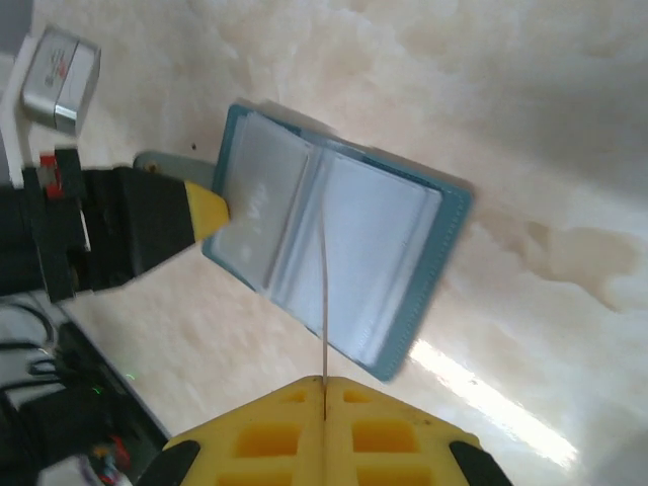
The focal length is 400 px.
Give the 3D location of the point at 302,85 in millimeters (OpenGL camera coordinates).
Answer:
(-12, 90, -220)

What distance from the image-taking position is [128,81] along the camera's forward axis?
1.029ft

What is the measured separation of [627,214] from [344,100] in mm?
134

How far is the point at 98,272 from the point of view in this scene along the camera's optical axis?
198 mm

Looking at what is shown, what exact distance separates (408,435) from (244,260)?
193mm

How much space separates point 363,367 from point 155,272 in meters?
0.195

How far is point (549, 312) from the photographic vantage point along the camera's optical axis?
16.3 cm

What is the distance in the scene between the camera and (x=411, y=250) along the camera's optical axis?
192mm

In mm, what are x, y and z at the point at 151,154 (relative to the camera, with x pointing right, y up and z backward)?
(-106, 57, -242)

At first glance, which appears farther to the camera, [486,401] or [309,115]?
[309,115]

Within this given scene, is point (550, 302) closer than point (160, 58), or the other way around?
point (550, 302)

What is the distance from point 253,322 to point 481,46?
7.87 inches

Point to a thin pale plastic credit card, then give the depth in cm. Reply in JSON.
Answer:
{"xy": [324, 294], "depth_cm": 22.0}

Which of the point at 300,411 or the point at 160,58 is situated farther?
the point at 160,58

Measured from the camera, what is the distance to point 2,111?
0.189 metres

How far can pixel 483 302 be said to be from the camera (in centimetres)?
17.8

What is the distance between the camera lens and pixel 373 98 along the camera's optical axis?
0.648 ft

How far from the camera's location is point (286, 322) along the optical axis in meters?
0.246
